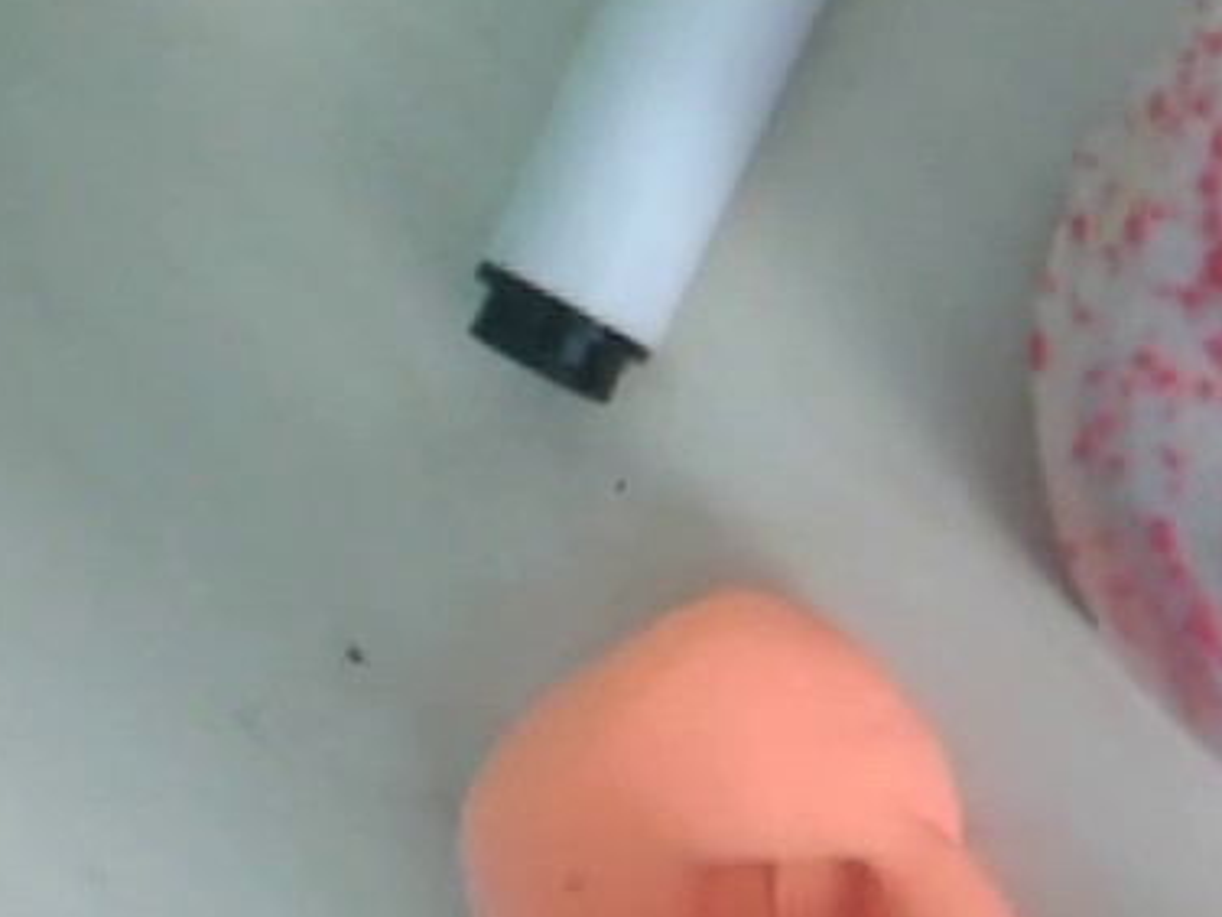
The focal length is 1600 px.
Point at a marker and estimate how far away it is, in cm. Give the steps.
Location: (690, 50)
Endpoints: (560, 98), (734, 184)
Apparent span = √((734 - 560)² + (184 - 98)²) = 194 px
Real span ≈ 1.5 cm
Distance = focal length × real span / apparent span = 1600 × 1.5 / 194 = 12.4 cm
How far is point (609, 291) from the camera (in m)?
0.12
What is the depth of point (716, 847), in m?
0.12
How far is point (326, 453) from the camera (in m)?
0.14
